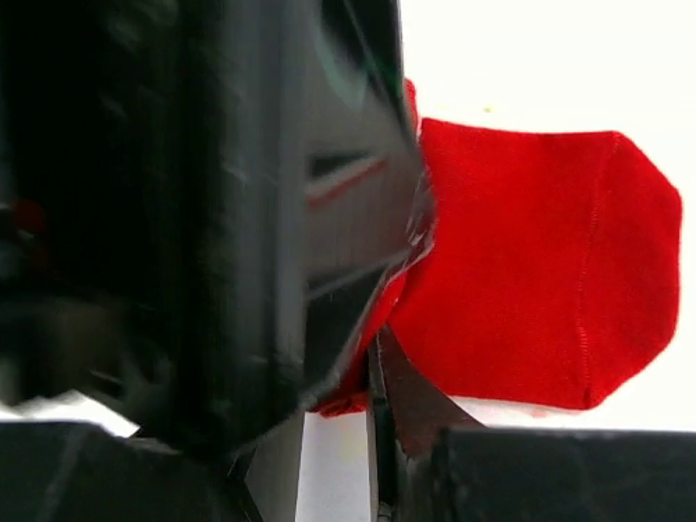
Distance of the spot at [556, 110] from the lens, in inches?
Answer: 6.6 inches
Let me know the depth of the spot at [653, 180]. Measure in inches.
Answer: 6.3 inches
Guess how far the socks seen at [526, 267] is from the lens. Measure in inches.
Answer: 6.2 inches
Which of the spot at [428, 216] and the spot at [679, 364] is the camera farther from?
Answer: The spot at [679, 364]
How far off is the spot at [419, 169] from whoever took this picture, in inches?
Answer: 4.2 inches
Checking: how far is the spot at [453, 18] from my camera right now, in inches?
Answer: 6.7 inches
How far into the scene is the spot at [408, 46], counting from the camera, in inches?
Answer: 6.7 inches
